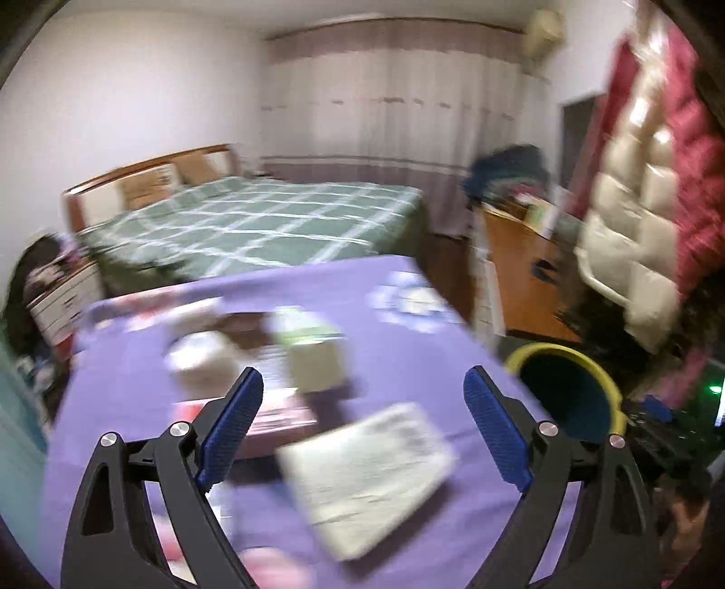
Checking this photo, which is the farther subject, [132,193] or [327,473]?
[132,193]

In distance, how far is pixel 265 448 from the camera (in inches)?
7.92

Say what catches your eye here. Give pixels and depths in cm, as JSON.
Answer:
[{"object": "flat white packet", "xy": [367, 476], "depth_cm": 17.6}, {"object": "green checked bed", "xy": [254, 227], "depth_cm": 128.9}, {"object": "pale box", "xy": [317, 367], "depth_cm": 22.6}, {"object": "purple-clothed table", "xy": [422, 349], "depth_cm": 34.2}, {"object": "yellow-rimmed bin", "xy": [558, 350], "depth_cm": 39.7}, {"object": "wooden bench", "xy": [517, 272], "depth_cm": 94.6}]

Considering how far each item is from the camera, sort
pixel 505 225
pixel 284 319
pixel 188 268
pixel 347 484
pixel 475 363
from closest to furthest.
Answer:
pixel 347 484 → pixel 284 319 → pixel 475 363 → pixel 188 268 → pixel 505 225

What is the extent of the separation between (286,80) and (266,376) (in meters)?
3.637

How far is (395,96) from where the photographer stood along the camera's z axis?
7.757 feet

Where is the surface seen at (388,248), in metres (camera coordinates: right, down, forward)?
(0.129, -0.222, 1.216)

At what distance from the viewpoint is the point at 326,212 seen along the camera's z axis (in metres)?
1.465

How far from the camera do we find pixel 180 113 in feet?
5.947

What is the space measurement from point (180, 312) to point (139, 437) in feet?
0.580

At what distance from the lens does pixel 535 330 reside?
25.41 inches

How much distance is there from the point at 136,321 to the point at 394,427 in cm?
43.8

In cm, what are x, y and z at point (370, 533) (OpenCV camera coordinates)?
(0.8, 15.7, 13.7)

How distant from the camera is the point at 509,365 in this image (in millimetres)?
376

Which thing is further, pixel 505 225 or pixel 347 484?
pixel 505 225

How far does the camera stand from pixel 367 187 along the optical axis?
6.852 ft

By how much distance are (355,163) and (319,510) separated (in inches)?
125.70

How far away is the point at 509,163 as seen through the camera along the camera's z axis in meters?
1.972
